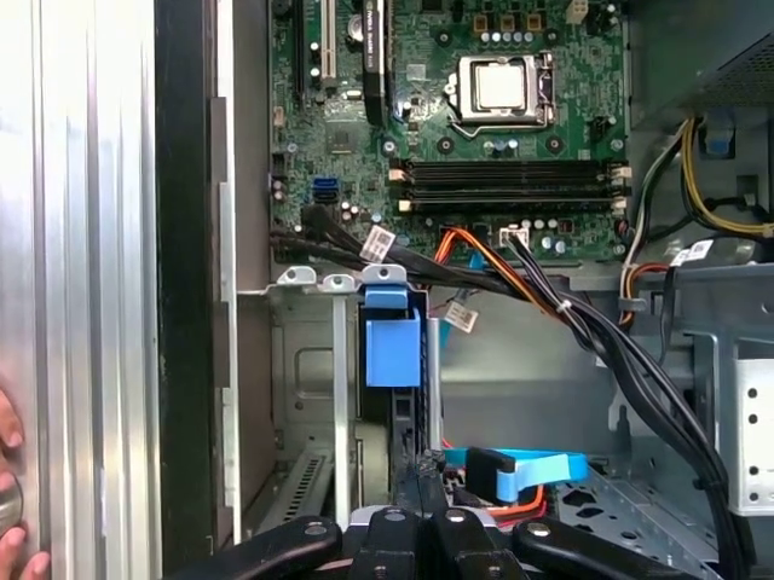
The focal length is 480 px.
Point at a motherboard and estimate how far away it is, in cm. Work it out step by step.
Pixel: (431, 115)
Endpoints: (272, 131), (625, 131)
Size in the image = 625 - 272 = 353 px
Physical size: about 24.3 cm
Depth = focal length * physical size / size in the image = 480 * 24.3 / 353 = 33.0 cm
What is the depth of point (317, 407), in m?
0.340
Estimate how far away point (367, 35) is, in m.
0.259
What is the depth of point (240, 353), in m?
0.263
